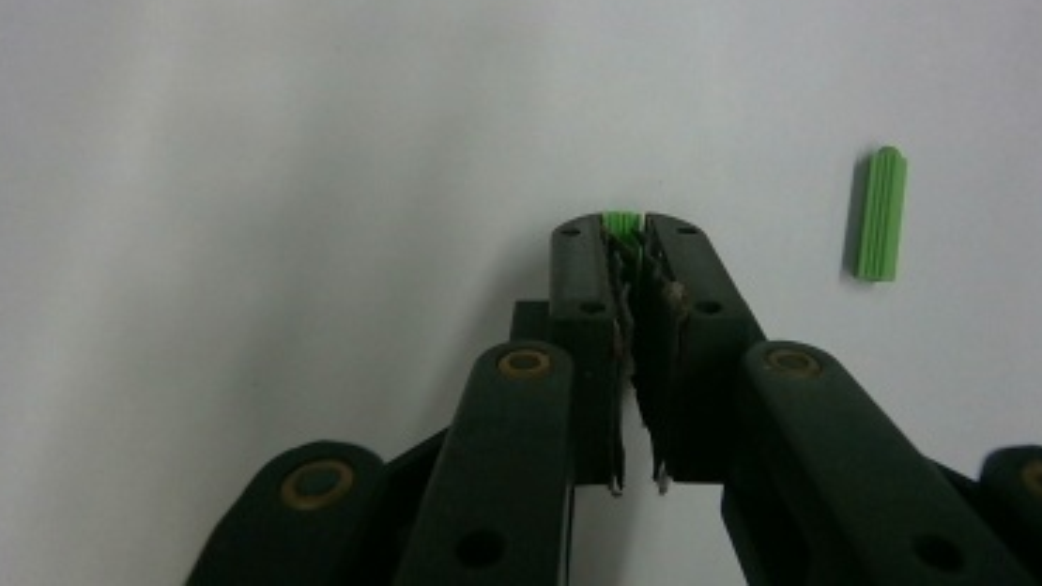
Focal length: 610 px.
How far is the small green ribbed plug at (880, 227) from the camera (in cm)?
12.1
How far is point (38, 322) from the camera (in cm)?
11.2
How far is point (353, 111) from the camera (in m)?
0.118
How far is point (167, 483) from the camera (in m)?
0.111
